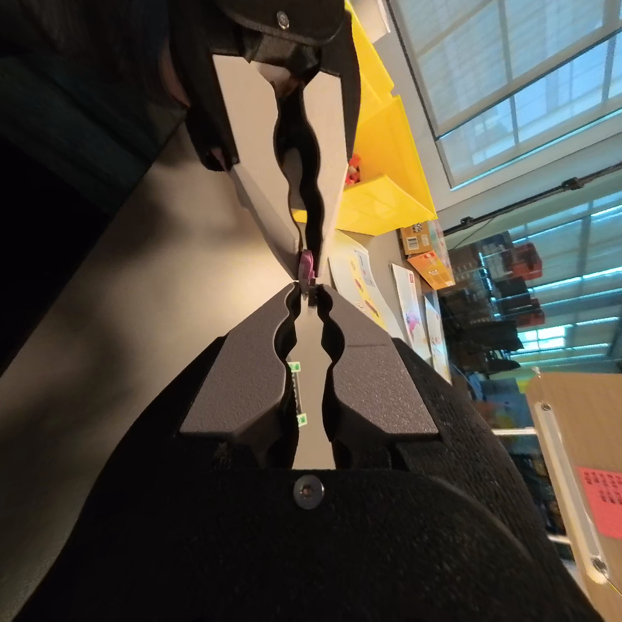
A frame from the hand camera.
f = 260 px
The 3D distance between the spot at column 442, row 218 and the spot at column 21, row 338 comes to 4.078 m.
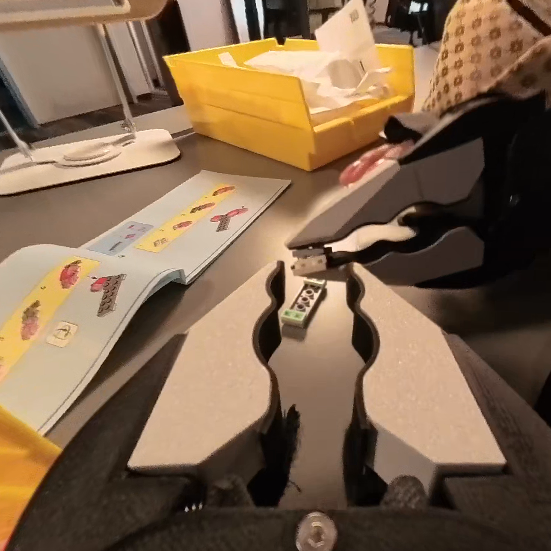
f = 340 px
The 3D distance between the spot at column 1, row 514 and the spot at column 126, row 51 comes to 4.684 m.
